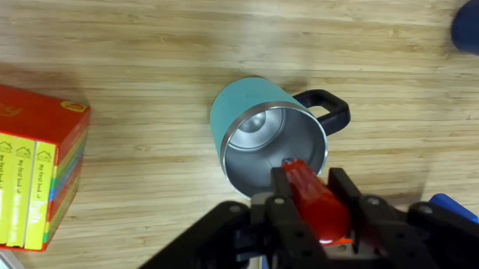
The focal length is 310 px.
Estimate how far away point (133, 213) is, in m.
0.37
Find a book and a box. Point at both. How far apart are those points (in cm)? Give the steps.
Book: at (24, 144), depth ≈ 21.9 cm
Box: at (37, 123), depth ≈ 23.9 cm
Offset in the image plane ≈ 1.8 cm
Depth offset = 23.9 − 21.9 = 2.0 cm
Straight-line distance = √(offset in the image plane² + depth offset²) = √(1.8² + 2.0²) = 2.7 cm
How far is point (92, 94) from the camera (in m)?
0.30
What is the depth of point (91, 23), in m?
0.28
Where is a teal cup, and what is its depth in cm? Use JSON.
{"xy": [266, 130], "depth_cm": 34.4}
